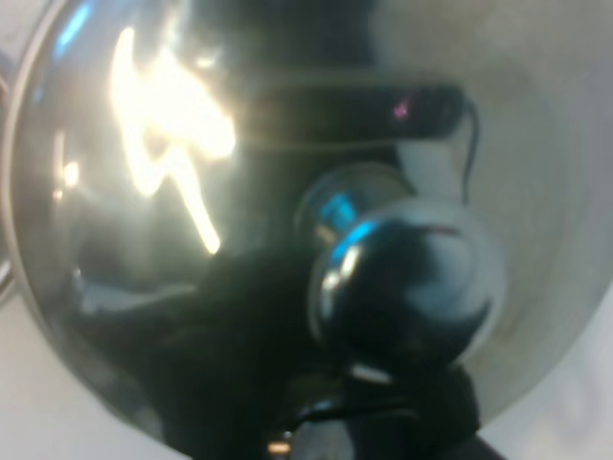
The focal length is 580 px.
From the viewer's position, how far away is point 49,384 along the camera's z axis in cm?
21.3

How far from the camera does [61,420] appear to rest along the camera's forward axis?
0.710 feet

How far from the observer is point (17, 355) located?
0.21 m

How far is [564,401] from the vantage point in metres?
0.30

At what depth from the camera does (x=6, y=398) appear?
8.21 inches

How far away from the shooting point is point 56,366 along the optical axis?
212 mm

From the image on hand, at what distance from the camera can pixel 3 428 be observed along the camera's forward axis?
0.688ft

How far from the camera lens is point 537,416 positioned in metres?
0.29
